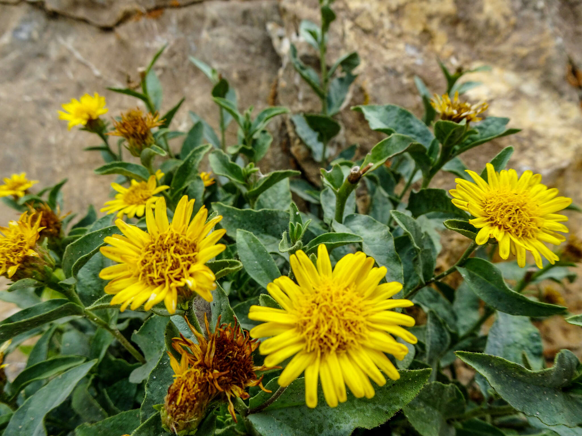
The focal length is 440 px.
Camera distance of the wilted brown flower head at [457, 109]? Reply in plain English.
The wilted brown flower head at [457, 109] appears at a camera distance of 160 millimetres.

What distance separates the green stem at [447, 271] from the camera? Reply in plain English.
The depth of the green stem at [447, 271] is 151 millimetres.

For this image, determine the depth of the green leaf at [501, 292]. Reply in plain English.
The camera sees the green leaf at [501, 292] at a depth of 139 millimetres.

